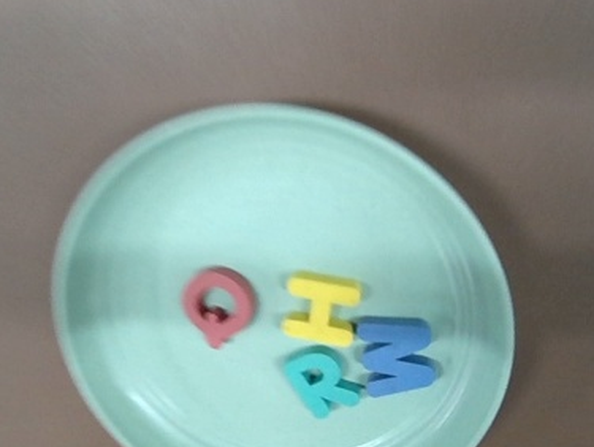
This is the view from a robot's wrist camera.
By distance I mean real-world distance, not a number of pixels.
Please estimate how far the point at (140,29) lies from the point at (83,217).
82mm
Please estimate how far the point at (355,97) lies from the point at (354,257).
66mm
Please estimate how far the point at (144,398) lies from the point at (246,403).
52mm
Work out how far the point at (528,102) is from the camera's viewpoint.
242mm
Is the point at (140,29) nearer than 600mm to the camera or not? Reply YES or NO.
YES
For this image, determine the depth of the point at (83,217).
261mm
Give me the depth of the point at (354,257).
266mm
